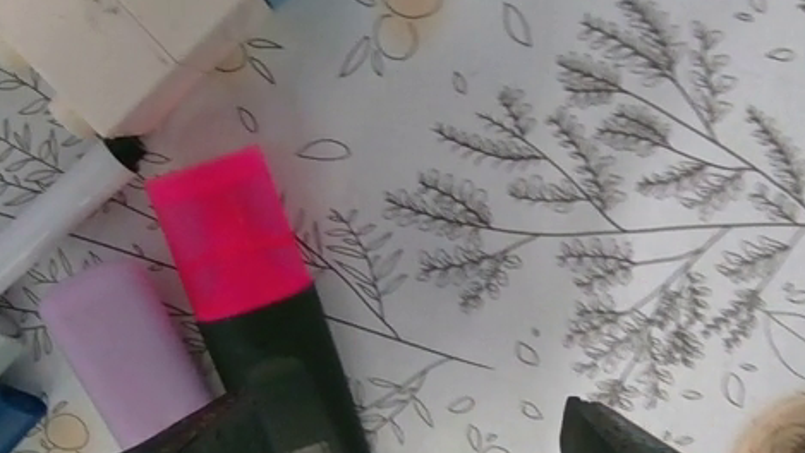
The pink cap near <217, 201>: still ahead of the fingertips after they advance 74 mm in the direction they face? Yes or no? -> no
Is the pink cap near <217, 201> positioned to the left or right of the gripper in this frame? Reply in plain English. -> Left, judging by the image.
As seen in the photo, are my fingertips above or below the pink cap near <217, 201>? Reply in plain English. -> The fingertips appear below the pink cap near <217, 201> in the photo.
